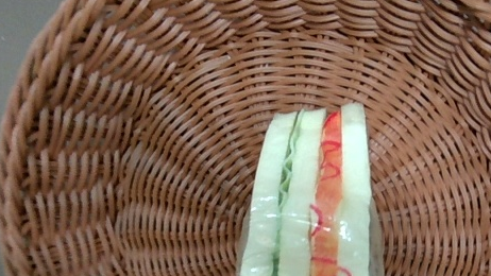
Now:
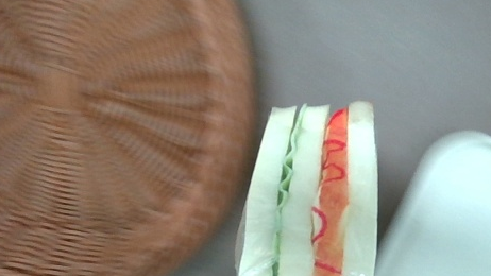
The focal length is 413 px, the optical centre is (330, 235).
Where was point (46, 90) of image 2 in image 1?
hidden
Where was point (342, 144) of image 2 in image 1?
moved
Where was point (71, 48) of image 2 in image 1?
hidden
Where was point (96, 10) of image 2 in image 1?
[381, 164]
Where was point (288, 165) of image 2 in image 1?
moved
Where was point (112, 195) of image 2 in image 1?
out of view
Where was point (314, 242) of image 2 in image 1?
moved
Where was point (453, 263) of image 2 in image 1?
out of view
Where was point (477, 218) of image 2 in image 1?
out of view
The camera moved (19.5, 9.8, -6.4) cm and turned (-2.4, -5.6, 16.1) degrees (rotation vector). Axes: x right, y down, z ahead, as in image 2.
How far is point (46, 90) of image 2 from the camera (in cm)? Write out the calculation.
Match in image 1: hidden, so can't triangulate
Depth ≈ 30.1 cm
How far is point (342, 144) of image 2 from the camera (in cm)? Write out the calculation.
Match in image 1: it moved, so can't triangulate
Depth ≈ 15.6 cm
